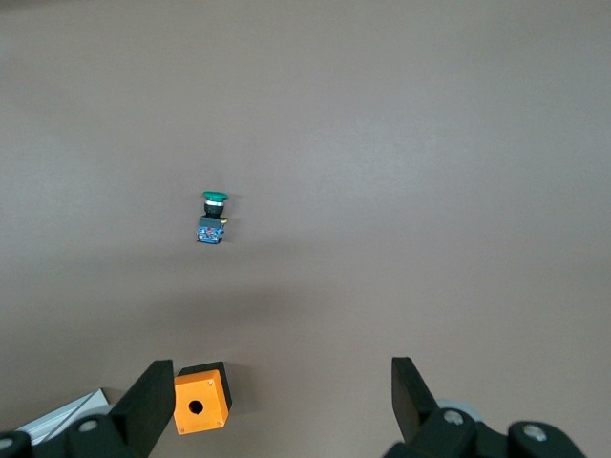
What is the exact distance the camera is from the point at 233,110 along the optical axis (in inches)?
22.67

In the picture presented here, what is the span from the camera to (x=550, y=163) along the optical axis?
579 mm

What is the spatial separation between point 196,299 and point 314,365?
0.225 metres

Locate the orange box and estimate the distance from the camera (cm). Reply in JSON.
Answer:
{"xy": [200, 400], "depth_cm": 55.1}

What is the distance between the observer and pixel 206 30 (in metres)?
0.565

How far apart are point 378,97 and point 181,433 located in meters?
0.597

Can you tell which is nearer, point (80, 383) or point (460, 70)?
point (460, 70)

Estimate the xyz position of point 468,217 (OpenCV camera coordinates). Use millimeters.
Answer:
(257, -22, 589)

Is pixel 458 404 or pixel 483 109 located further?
pixel 458 404

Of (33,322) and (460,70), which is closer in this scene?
(460,70)

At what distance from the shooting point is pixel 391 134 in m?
0.577

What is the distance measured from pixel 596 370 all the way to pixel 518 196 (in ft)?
1.061

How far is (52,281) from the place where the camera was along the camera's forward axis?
60.2 centimetres

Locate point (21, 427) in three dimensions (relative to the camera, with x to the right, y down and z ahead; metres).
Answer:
(-0.481, 0.332, 0.617)

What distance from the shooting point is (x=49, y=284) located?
0.603 m

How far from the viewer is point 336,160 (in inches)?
22.91

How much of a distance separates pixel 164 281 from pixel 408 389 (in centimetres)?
54.9

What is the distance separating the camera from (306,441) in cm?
62.6
